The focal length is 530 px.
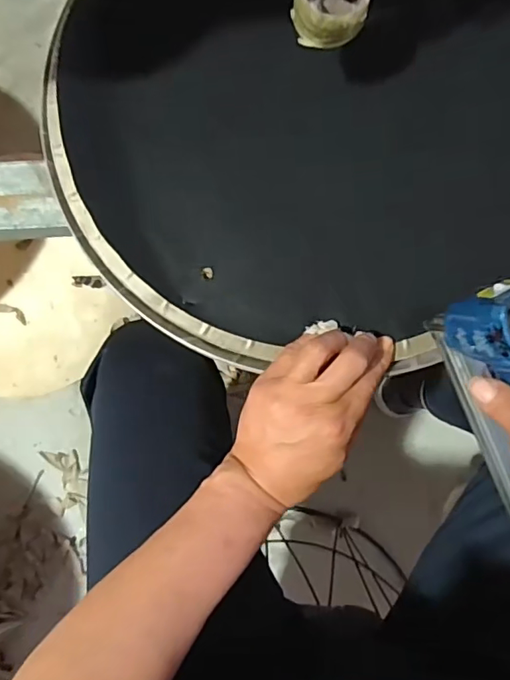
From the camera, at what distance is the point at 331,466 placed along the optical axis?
388mm

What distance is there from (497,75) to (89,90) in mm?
348

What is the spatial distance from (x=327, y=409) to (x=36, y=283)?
0.820m

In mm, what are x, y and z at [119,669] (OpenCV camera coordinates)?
(-83, 201, 310)

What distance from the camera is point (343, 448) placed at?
15.00 inches

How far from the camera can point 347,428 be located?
1.242 ft

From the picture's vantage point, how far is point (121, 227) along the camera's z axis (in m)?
0.442

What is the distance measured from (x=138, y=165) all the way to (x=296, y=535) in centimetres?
73.3

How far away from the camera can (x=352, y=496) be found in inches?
38.13

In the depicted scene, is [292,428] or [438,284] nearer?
[292,428]

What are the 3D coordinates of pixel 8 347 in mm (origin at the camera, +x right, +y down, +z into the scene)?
(-479, 16, 1012)

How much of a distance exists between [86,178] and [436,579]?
0.470 metres

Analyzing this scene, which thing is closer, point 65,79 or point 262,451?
point 262,451

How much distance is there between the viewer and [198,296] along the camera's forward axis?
0.441 meters

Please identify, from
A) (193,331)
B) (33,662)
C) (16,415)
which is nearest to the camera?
(33,662)

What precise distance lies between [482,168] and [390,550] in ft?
2.347

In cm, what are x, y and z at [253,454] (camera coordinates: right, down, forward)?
(-0.2, 8.8, 39.7)

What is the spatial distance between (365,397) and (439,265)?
0.467 feet

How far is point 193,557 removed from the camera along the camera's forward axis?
1.150 ft

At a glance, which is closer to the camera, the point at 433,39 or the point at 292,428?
the point at 292,428

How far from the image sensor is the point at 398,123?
468 millimetres

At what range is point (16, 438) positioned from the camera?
3.241 feet

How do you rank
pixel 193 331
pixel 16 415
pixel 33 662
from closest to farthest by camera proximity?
pixel 33 662
pixel 193 331
pixel 16 415
